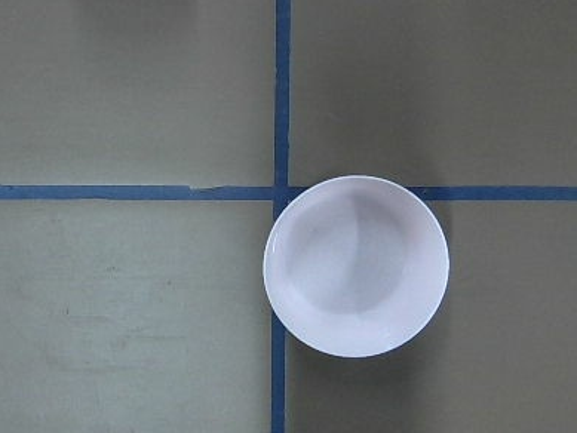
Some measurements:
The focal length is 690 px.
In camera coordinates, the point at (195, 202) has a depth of 0.483 m.
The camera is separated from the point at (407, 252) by 0.488 m.
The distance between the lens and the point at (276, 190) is 0.486 m.
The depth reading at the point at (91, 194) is 0.478 m.
